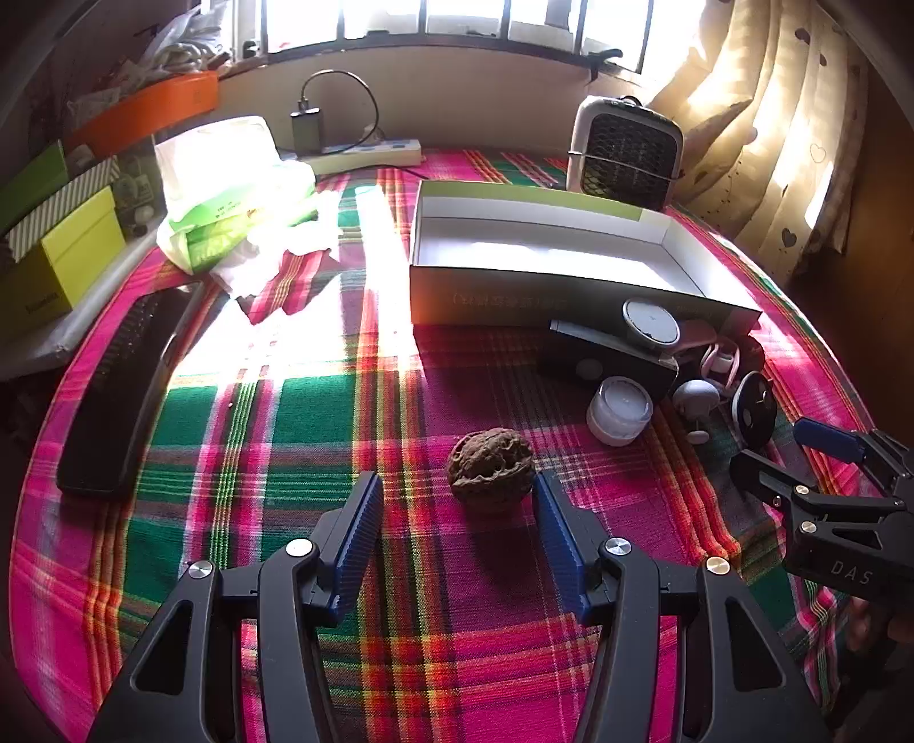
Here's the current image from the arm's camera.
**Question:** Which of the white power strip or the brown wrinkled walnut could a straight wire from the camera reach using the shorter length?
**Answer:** the brown wrinkled walnut

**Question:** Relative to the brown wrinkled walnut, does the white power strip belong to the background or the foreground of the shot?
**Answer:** the background

